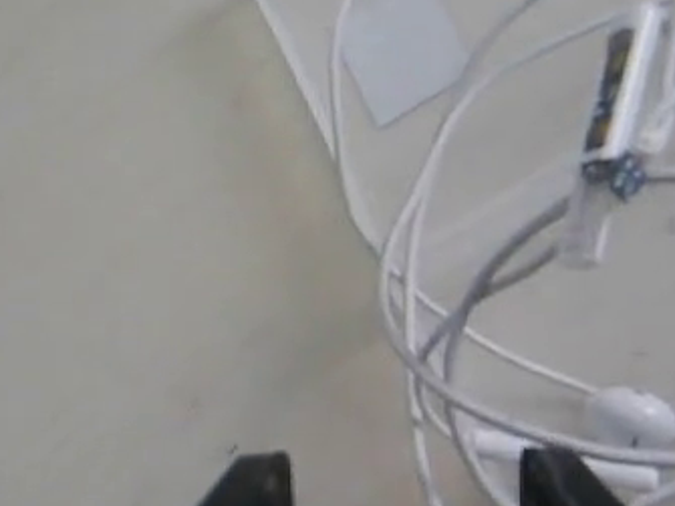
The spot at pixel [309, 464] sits 206 millimetres from the camera.
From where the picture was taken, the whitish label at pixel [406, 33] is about 228 millimetres away.
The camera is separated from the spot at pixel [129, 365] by 232 millimetres.
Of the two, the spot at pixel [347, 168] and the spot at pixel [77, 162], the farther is the spot at pixel [77, 162].
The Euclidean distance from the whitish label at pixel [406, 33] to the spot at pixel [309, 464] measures 100 millimetres.
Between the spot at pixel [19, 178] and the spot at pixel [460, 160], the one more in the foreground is the spot at pixel [460, 160].
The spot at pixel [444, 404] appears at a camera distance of 191 millimetres.
